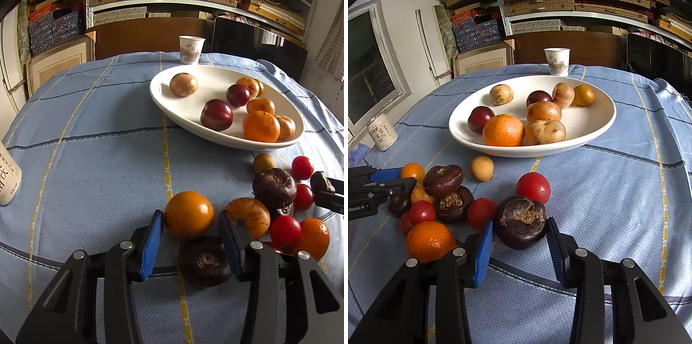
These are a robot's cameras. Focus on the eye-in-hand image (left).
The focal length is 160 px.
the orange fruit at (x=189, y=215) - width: 3.8 cm
